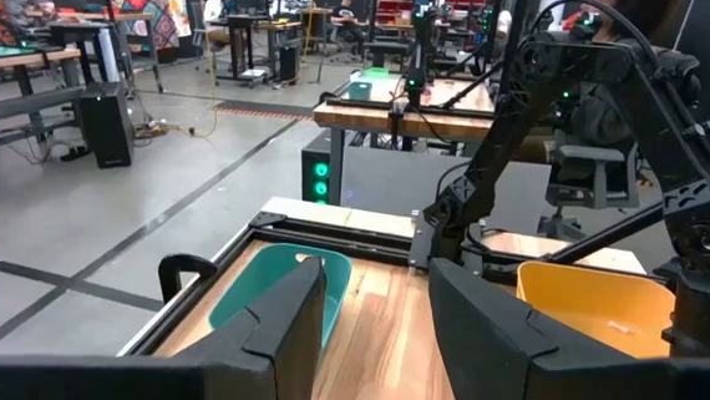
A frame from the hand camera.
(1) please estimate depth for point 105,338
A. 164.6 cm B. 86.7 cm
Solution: A
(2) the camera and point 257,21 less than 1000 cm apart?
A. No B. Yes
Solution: B
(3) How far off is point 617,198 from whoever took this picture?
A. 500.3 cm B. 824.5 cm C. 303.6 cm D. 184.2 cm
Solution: D
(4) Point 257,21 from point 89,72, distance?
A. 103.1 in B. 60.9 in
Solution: A
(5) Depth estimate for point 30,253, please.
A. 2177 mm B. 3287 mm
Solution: A
